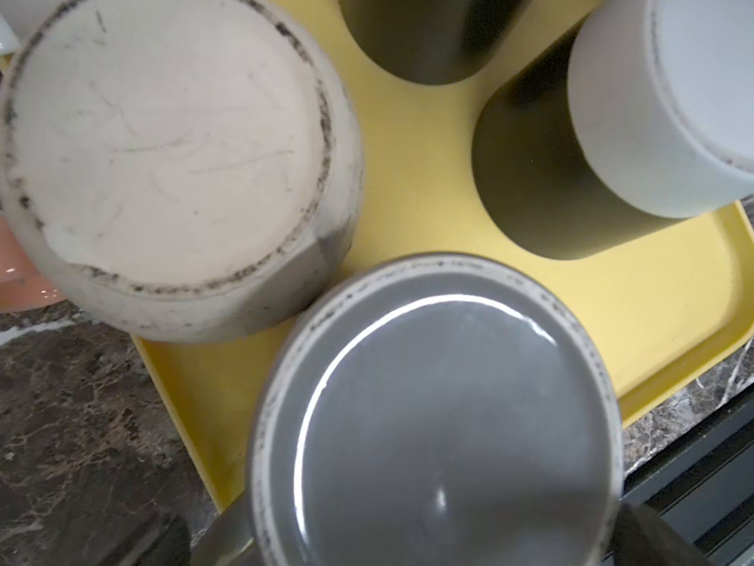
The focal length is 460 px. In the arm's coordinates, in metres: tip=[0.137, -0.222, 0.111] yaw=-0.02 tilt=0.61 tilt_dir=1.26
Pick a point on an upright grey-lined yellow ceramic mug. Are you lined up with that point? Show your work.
Upright grey-lined yellow ceramic mug: at (433, 419)
Going straight down, the gripper lands at: (397, 542)
Error right in the picture ≈ 0.006 m
Error up in the picture ≈ 0.024 m
Picture right, in the arm's axes = (cos(yaw), sin(yaw)) = (cos(-0.02), sin(-0.02)) = (1.000, -0.020)
Picture up, in the arm's axes = (-sin(yaw), cos(yaw)) = (0.020, 1.000)
Move = error right × picture right + error up × picture up = 0.006 × (1.000, -0.020) + 0.024 × (0.020, 1.000) = (0.006, 0.024) m
Target = tip + move = (0.137, -0.222) + (0.006, 0.024) = (0.143, -0.198) m
Length of the move = √(0.006² + 0.024²) = 0.025 m
Lined up (within 0.02 m)? 0.025 ≥ 0.02, so no
